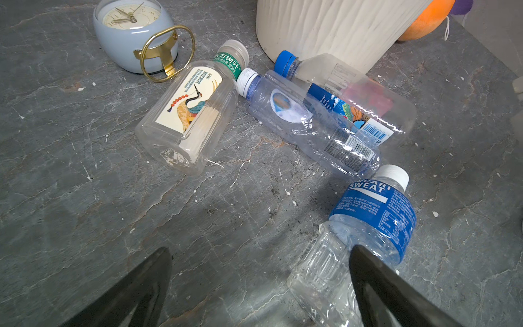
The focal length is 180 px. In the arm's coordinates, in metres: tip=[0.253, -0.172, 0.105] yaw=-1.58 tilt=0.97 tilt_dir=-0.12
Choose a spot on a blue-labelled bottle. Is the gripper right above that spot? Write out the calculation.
Blue-labelled bottle: pixel (373, 209)
Where the gripper would land: (245, 261)
Error right in the picture: about 0.104 m
Error up in the picture: about 0.035 m
Picture right, in the arm's axes = (cos(yaw), sin(yaw)) = (cos(-1.58), sin(-1.58)) = (-0.009, -1.000)
Picture up, in the arm's axes = (-sin(yaw), cos(yaw)) = (1.000, -0.009)
Move = error right * picture right + error up * picture up = 0.104 * (-0.009, -1.000) + 0.035 * (1.000, -0.009) = (0.034, -0.104) m
Goal = tip + move = (0.253, -0.172) + (0.034, -0.104) = (0.287, -0.276) m
Distance to move = sqrt(0.034^2 + (-0.104)^2) = 0.109 m
Lined up (within 0.02 m)? 0.109 >= 0.02, so no
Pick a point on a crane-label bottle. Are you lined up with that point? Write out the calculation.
Crane-label bottle: pixel (186, 113)
Where the gripper would land: (245, 261)
Error right in the picture: about -0.060 m
Error up in the picture: about 0.107 m
Picture right, in the arm's axes = (cos(yaw), sin(yaw)) = (cos(-1.58), sin(-1.58)) = (-0.009, -1.000)
Picture up, in the arm's axes = (-sin(yaw), cos(yaw)) = (1.000, -0.009)
Move = error right * picture right + error up * picture up = -0.060 * (-0.009, -1.000) + 0.107 * (1.000, -0.009) = (0.108, 0.059) m
Goal = tip + move = (0.253, -0.172) + (0.108, 0.059) = (0.361, -0.113) m
Distance to move = sqrt(0.108^2 + 0.059^2) = 0.123 m
Lined up (within 0.02 m)? 0.123 >= 0.02, so no
